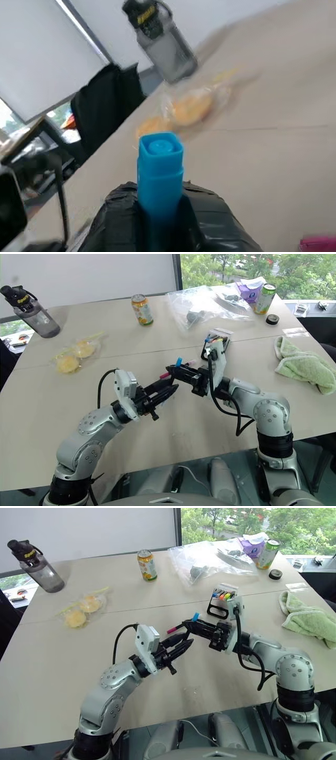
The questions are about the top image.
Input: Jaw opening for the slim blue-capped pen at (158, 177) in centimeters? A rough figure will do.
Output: 1cm
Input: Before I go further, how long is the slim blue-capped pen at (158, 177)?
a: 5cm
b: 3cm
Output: b
